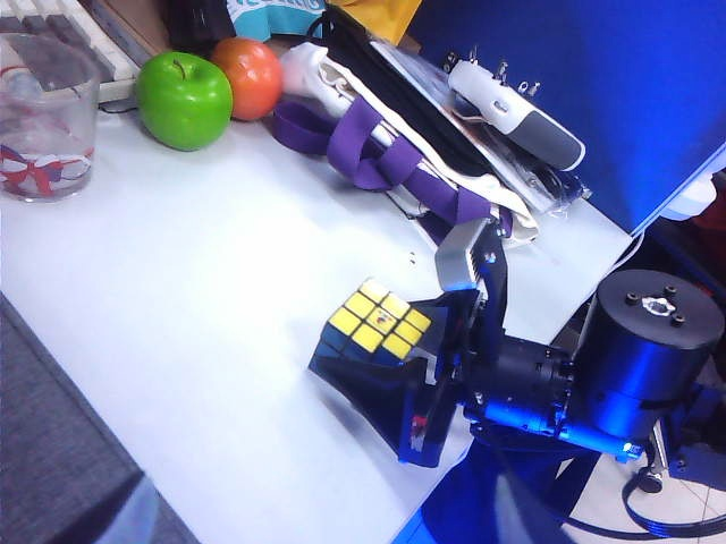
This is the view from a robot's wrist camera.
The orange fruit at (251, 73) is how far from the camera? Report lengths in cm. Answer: 49.1 centimeters
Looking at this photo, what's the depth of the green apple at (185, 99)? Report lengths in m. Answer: 0.429 meters
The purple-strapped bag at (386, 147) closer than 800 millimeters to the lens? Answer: yes
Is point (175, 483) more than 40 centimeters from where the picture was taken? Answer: no
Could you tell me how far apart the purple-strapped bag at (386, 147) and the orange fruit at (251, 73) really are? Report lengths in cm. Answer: 14.6 centimeters
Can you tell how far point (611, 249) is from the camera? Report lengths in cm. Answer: 67.4 centimeters
